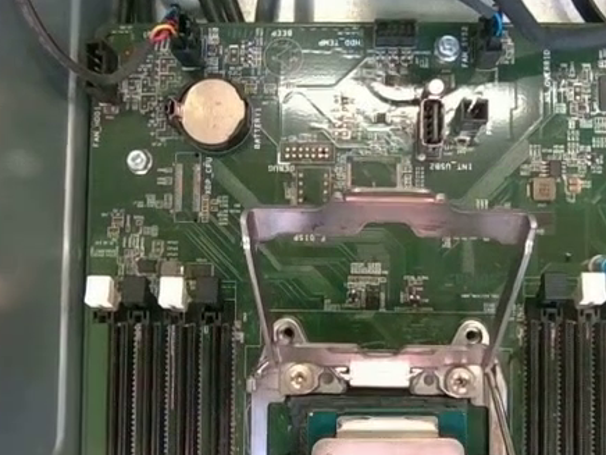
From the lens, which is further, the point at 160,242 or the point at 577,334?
the point at 160,242

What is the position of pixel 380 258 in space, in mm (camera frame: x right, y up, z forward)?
(23, -9, 165)

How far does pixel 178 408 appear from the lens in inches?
6.49

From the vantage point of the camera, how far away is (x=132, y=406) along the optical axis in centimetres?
16.6

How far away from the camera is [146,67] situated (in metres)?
0.179

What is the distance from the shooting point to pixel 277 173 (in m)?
0.171

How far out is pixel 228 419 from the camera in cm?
16.3

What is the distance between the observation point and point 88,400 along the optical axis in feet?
0.552

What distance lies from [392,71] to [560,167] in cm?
5.9

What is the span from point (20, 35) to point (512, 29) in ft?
0.453

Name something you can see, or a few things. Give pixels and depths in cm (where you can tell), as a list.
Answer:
- green circuit board (330, 117): 17.1 cm
- cpu cover (384, 217)

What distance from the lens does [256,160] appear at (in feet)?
0.566

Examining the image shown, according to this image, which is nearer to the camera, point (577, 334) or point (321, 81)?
point (577, 334)

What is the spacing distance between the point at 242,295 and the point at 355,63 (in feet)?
0.259

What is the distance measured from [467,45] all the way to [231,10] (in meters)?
0.079

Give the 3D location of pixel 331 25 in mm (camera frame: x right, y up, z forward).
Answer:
(9, 62, 174)

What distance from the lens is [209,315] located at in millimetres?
160
